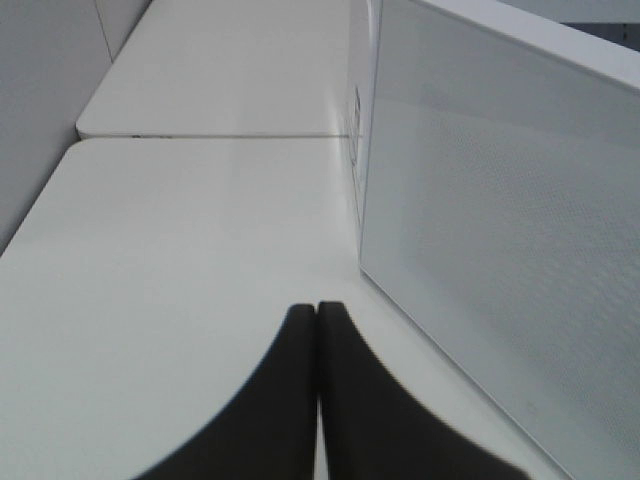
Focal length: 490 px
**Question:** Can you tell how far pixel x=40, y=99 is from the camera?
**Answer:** 63.5 centimetres

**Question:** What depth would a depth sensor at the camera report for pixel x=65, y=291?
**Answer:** 46.3 centimetres

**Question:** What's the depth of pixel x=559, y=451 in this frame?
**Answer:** 33.4 centimetres

